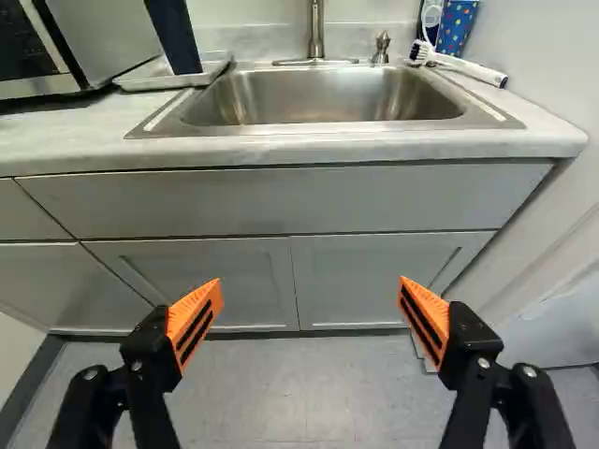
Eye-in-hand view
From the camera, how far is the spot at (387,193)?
About 398 millimeters from the camera.
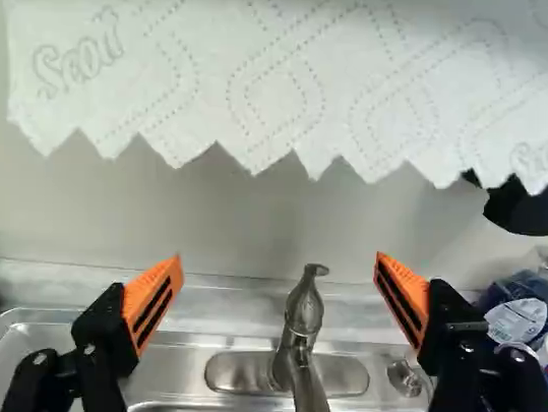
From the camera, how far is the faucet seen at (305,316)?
About 280 millimeters from the camera.
